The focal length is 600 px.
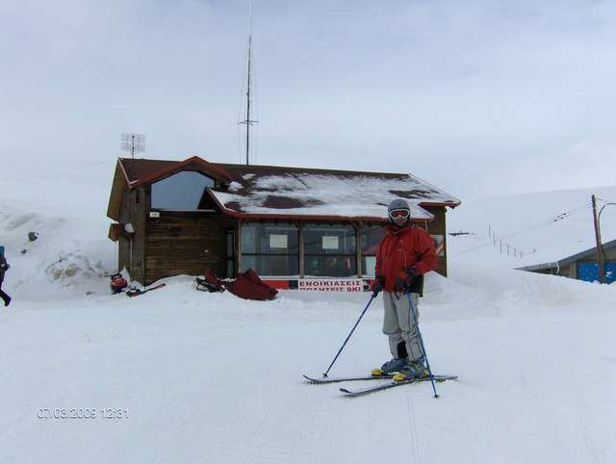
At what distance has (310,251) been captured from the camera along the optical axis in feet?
60.2

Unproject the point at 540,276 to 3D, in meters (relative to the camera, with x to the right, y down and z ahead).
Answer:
(7.49, 1.44, 19.23)

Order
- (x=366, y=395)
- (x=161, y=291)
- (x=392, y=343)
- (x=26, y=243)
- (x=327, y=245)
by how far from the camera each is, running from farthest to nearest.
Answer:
1. (x=26, y=243)
2. (x=327, y=245)
3. (x=161, y=291)
4. (x=392, y=343)
5. (x=366, y=395)

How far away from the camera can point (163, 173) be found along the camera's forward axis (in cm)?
1794

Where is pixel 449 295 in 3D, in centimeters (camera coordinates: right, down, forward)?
(427, 191, 1806)

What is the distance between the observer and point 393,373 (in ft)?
19.3

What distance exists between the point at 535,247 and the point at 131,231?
51446 mm

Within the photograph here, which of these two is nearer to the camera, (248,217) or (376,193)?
(248,217)

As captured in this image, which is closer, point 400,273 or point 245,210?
point 400,273

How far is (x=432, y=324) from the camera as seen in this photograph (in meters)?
12.0

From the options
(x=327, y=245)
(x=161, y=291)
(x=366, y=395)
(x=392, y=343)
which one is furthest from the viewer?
(x=327, y=245)

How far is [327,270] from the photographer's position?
18500 mm

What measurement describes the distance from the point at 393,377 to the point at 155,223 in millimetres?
13691

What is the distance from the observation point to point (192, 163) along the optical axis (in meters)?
18.4

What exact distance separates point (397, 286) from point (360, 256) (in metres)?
12.5

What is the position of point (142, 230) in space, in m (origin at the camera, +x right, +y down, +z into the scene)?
(-5.02, -0.04, 18.16)

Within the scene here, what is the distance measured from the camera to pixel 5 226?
3331 centimetres

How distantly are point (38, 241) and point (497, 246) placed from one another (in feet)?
158

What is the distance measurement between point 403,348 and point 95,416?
3.01 meters

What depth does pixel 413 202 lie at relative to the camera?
66.8 ft

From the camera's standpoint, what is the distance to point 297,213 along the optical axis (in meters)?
17.0

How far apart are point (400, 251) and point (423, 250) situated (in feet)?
0.76
